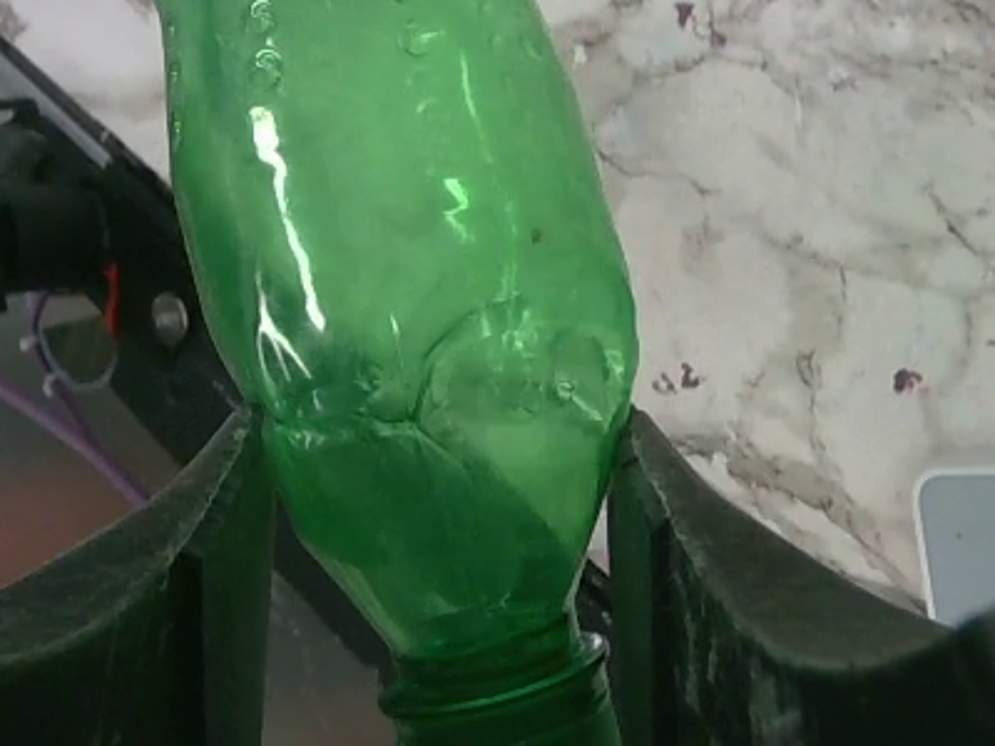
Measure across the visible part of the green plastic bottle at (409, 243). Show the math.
True span ~ 5.2 cm
Opposite edges: (201, 298), (601, 194)
Span in the image = sqrt((601 - 201)**2 + (298 - 194)**2) = 413 px
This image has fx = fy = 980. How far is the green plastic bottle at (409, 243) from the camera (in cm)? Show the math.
Distance from the camera = focal length * true span / span in the image = 980 * 5.2 / 413 = 12.3 cm
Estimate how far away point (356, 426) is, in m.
0.113
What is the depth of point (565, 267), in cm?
11.9
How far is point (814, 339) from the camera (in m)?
0.344
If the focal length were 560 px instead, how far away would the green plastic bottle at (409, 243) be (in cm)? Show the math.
Distance from the camera = focal length * true span / span in the image = 560 * 5.2 / 413 = 7.1 cm
